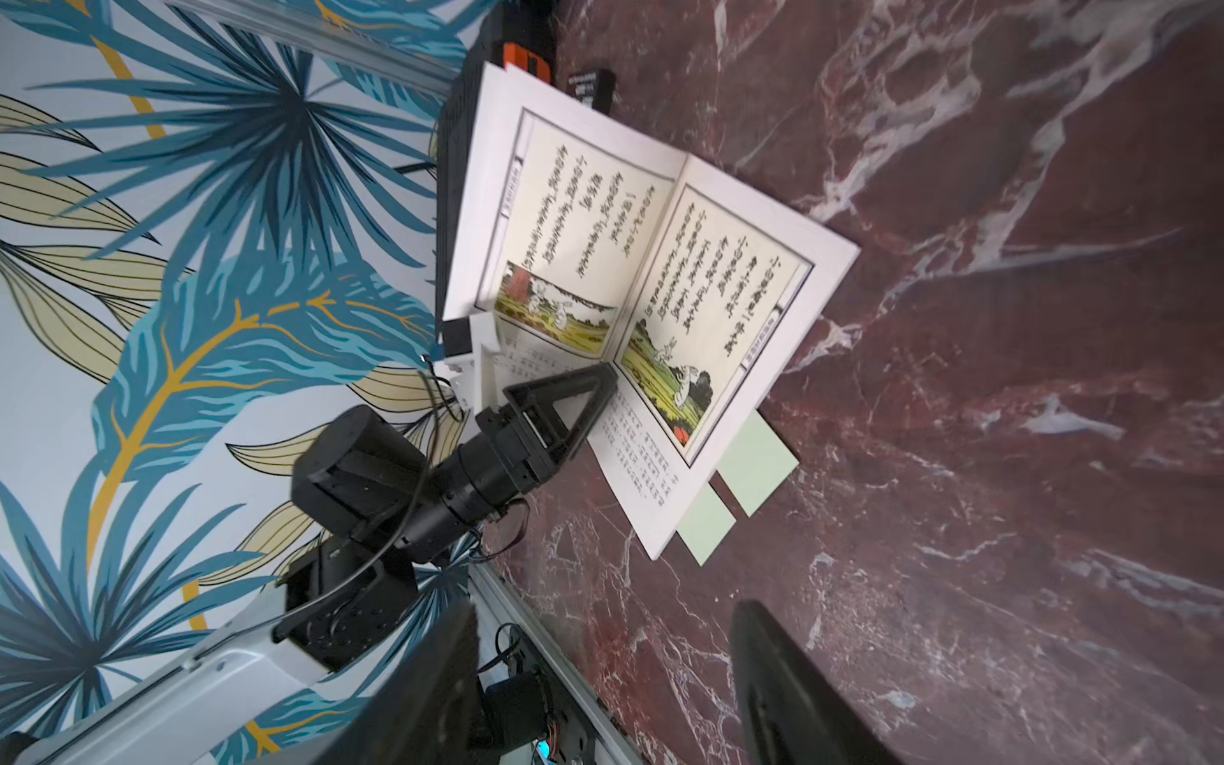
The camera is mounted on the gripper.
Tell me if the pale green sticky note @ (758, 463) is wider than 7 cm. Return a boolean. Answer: False
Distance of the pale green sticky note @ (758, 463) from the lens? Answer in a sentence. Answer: Seen from the camera, the pale green sticky note @ (758, 463) lies at a depth of 27.6 cm.
